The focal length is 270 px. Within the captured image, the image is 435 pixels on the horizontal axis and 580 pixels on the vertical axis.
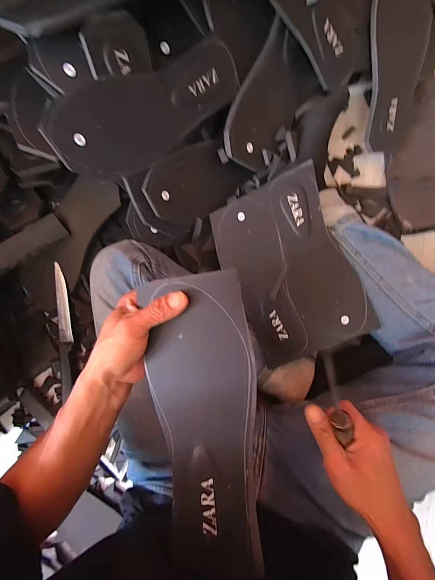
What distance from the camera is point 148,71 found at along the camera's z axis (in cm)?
33.5

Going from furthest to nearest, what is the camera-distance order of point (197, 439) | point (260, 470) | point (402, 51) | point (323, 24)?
point (402, 51) > point (323, 24) > point (260, 470) > point (197, 439)

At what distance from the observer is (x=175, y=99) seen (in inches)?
13.81

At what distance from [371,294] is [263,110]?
0.314 metres

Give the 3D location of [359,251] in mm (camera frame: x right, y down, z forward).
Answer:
(209, -57, 401)

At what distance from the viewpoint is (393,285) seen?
379 mm

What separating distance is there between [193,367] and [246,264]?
21.5 cm

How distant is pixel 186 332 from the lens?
0.263 meters

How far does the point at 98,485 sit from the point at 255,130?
66.8 centimetres

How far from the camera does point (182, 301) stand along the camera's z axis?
252 mm

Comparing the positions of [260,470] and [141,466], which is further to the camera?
[141,466]

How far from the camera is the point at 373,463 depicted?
265 millimetres

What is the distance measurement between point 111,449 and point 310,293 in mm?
452

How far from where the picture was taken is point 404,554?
246mm

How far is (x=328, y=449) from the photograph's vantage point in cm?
28.2

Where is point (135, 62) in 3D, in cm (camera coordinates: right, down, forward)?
(-9.7, -26.8, 32.3)

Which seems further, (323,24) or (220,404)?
(323,24)

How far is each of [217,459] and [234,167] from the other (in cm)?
39.2

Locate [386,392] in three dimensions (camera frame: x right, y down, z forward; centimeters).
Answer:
(22.3, 13.6, 36.3)

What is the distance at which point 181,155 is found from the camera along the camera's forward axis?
0.383m

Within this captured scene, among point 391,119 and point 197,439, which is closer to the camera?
point 197,439

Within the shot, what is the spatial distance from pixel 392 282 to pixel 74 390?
0.413m

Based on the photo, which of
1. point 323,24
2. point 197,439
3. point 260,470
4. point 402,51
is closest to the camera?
point 197,439
